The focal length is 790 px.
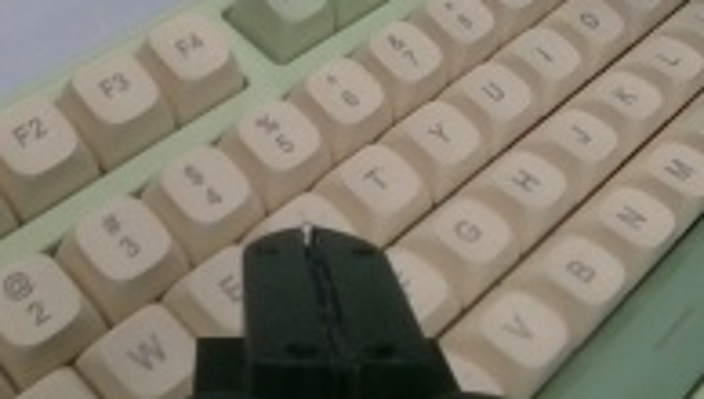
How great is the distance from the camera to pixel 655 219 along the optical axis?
0.538 feet

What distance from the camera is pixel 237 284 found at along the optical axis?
0.14m

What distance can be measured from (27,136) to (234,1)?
0.06 metres

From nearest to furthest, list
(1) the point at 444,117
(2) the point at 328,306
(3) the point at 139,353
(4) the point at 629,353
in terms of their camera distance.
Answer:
(2) the point at 328,306 < (3) the point at 139,353 < (4) the point at 629,353 < (1) the point at 444,117

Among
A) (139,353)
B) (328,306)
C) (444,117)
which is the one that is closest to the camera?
(328,306)

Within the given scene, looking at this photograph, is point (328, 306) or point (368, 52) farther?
point (368, 52)

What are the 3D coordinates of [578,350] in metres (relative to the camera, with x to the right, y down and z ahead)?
(0.040, 0.027, 0.149)

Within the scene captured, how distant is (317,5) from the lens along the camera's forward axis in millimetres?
175

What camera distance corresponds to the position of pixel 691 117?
0.611ft

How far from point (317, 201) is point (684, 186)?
0.250 feet

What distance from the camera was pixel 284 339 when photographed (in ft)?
0.25

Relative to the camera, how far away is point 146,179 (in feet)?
0.48

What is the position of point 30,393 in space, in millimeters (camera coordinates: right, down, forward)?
(-50, 30, 115)

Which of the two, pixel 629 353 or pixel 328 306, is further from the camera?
pixel 629 353

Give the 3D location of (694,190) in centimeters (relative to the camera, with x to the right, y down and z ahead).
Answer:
(6.8, -0.1, 17.1)

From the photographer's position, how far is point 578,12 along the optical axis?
0.650 feet

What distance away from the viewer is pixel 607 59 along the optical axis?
7.77 inches

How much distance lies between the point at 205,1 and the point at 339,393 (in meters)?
0.13

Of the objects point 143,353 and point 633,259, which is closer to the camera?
point 143,353

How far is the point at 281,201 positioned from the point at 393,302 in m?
0.07

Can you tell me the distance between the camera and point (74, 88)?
0.472 ft

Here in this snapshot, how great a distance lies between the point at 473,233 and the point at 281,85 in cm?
5.2

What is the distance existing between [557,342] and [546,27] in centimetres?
8.4
